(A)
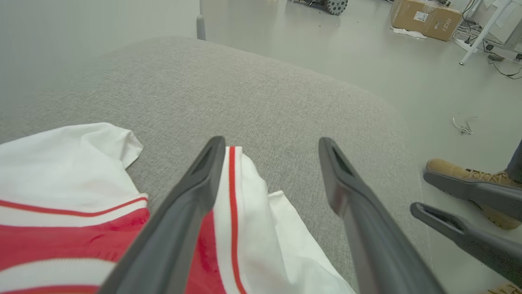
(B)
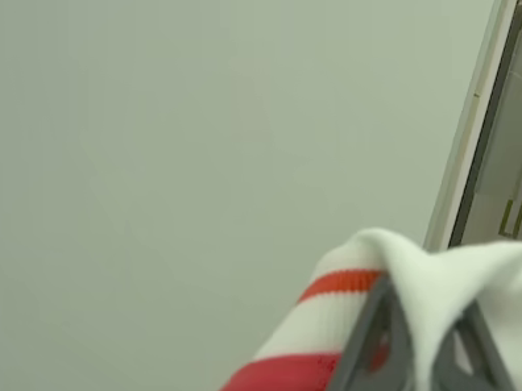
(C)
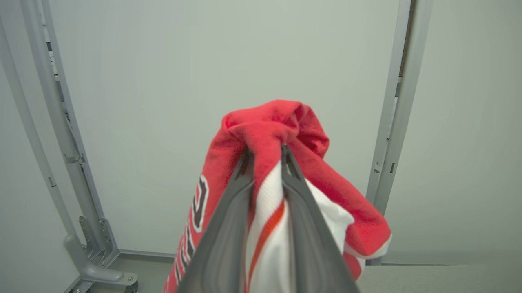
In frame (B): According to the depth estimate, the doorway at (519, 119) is 162.0 inches from the camera.
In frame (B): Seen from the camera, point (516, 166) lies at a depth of 162.1 inches.
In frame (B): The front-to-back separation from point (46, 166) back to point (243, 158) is 6.5 inches.
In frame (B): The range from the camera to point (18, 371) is 28.9 inches.
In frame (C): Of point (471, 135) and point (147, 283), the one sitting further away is point (147, 283).
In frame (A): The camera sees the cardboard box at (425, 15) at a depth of 73.7 inches.
